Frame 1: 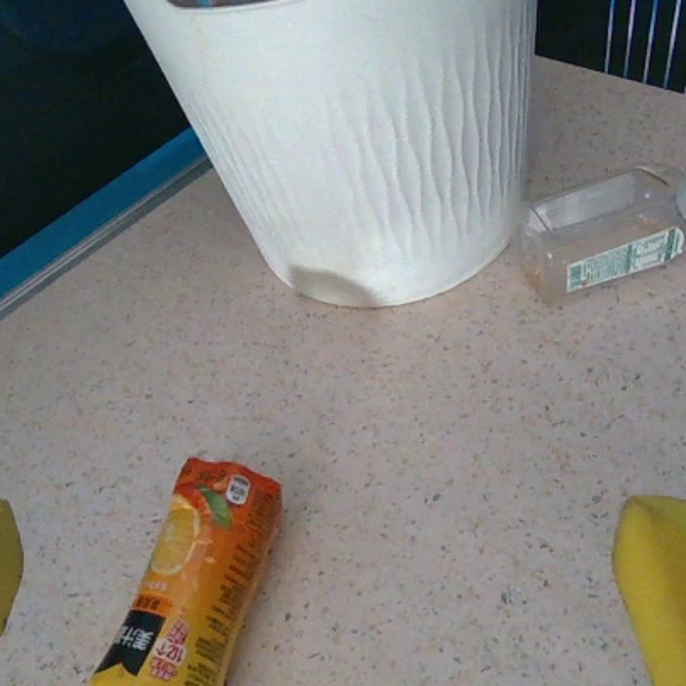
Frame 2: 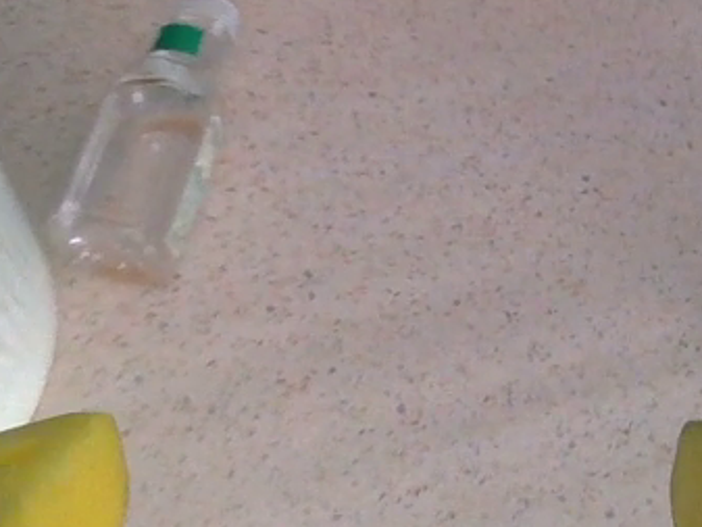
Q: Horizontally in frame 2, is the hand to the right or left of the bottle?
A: right
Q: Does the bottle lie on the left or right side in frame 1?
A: right
